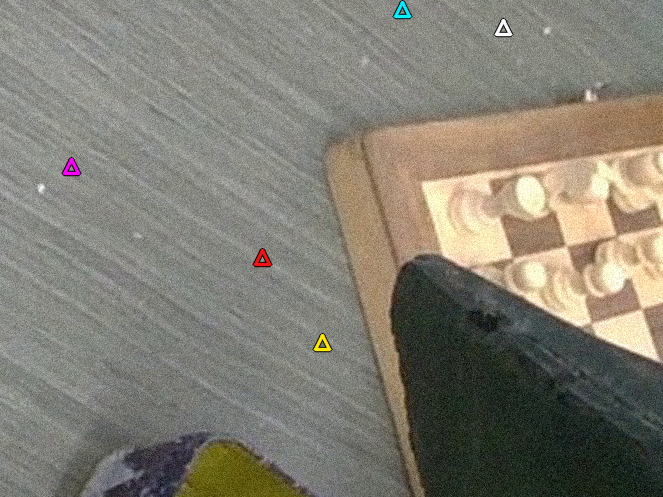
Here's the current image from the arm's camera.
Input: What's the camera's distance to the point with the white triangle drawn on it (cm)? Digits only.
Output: 50.3
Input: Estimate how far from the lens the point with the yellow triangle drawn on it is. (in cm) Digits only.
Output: 40.3
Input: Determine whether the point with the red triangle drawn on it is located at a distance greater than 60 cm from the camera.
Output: Nope.
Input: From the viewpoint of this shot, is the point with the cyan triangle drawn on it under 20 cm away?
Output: Nope.
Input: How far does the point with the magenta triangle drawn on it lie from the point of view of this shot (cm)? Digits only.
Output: 35.4
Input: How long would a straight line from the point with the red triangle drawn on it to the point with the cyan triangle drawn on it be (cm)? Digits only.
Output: 13.4
